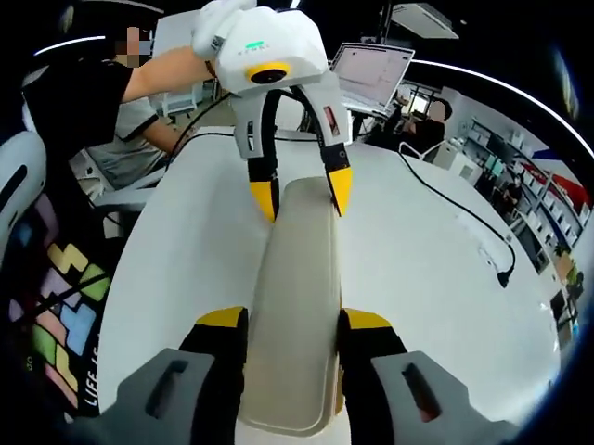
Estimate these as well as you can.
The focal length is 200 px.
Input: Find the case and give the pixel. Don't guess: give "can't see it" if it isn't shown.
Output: [295, 306]
